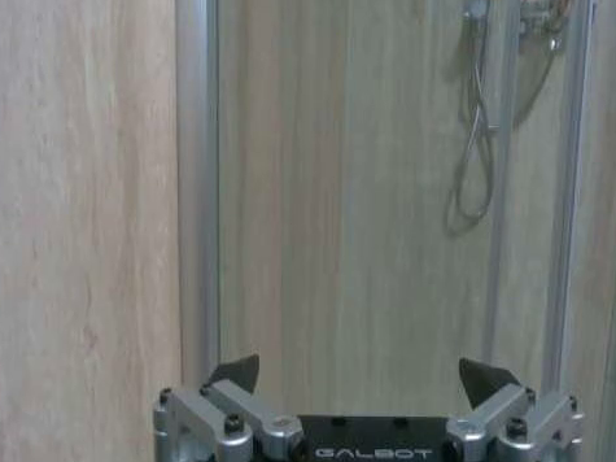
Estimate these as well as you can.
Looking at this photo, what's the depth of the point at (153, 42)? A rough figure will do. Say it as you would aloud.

Four hundred eighty-one millimetres

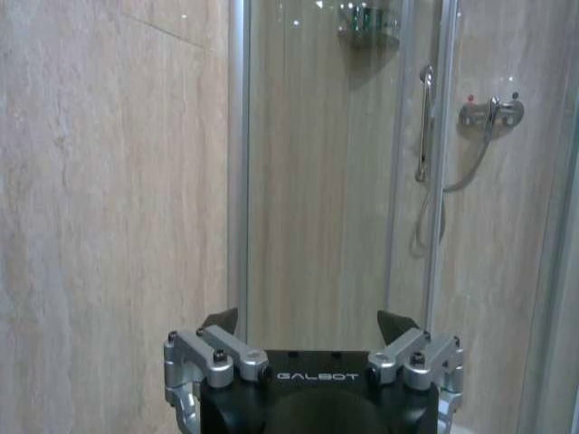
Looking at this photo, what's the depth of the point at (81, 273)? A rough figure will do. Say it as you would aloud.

Four hundred seventy-seven millimetres

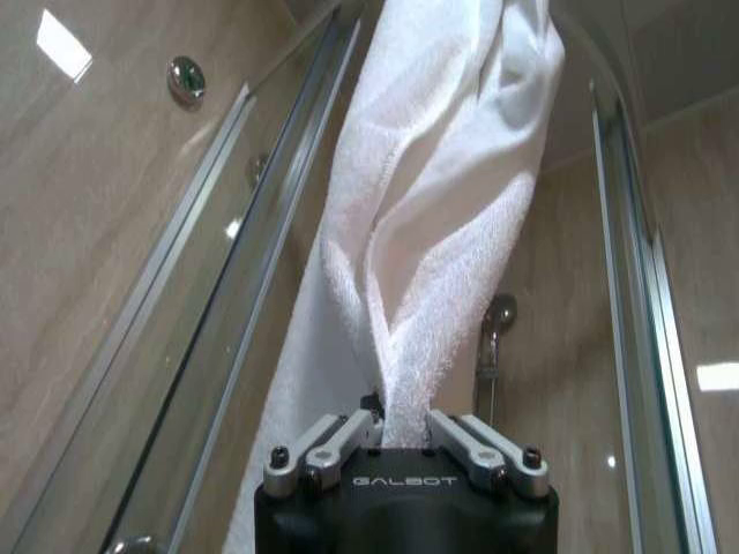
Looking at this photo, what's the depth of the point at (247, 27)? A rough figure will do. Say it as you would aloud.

One thousand one hundred forty-eight millimetres

